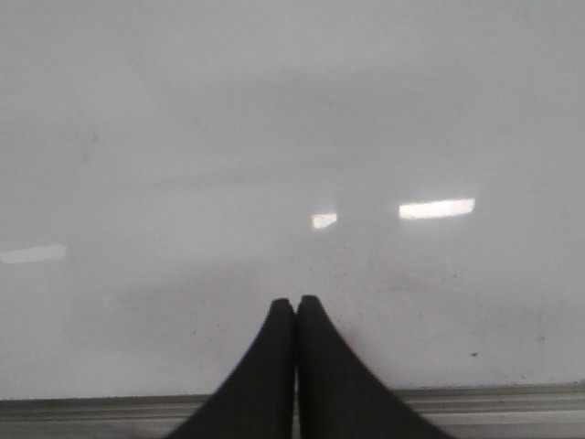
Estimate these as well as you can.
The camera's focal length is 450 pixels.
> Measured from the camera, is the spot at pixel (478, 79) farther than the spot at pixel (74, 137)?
No
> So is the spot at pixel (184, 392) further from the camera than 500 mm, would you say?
No
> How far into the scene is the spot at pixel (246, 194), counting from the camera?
176 mm
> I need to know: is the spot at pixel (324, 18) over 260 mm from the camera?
No
